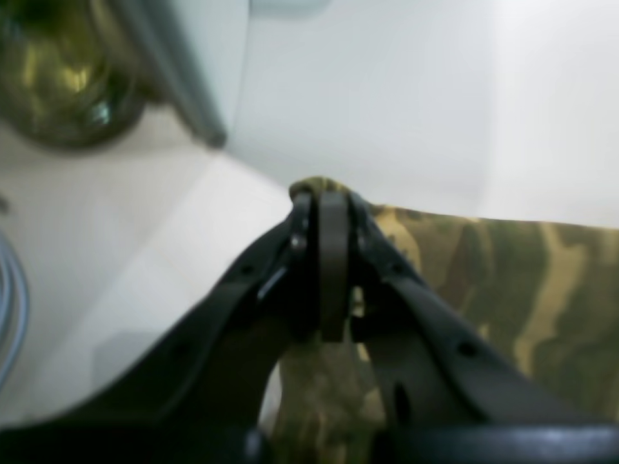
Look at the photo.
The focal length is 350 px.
1. Determine whether pixel (616, 28) is positioned farther from the camera than pixel (554, 334). (Y/N)
Y
2. Distance of pixel (165, 71) from the lens? Tell me briefly.
Roughly 16.5 cm.
3. depth of pixel (452, 110)
Tell me briefly.
Looks like 23.5 cm.
4. What's the range from the camera to pixel (32, 285)? Tell me briefly.
Roughly 23.2 cm from the viewpoint.
5. What's the range from the camera to pixel (382, 189)? Tell me briefly.
About 22.6 cm from the camera.
6. the depth at pixel (62, 55)? Tell me briefly.
That's 23.8 cm.
